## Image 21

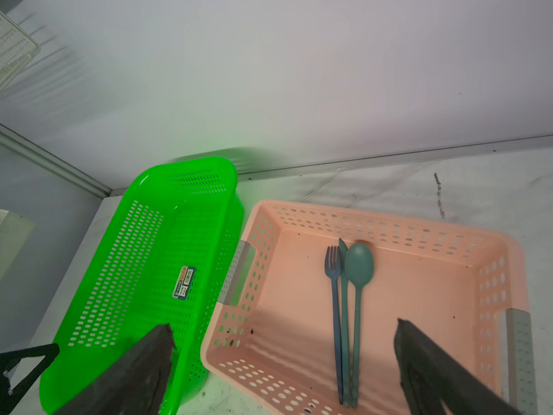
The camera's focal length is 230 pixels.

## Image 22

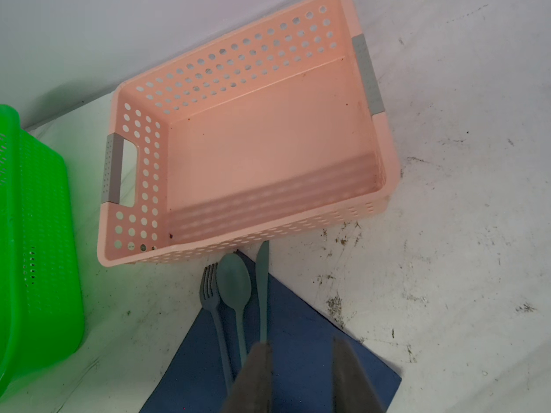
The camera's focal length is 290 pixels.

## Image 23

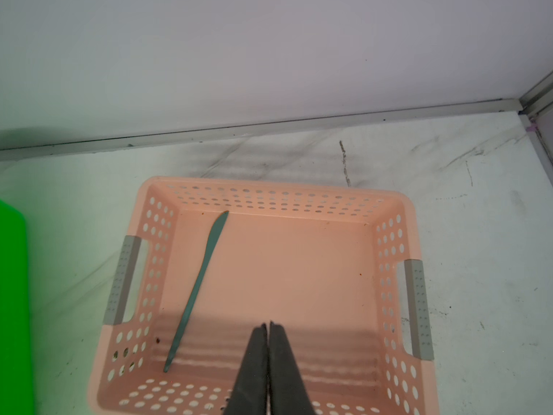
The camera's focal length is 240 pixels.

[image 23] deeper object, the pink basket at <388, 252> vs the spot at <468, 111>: The spot at <468, 111>
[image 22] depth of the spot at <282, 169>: 0.342 meters
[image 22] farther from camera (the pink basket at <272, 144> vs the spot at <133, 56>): The spot at <133, 56>
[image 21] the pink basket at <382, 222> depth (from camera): 0.279 meters
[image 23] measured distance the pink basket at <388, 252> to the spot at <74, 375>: 0.388 meters
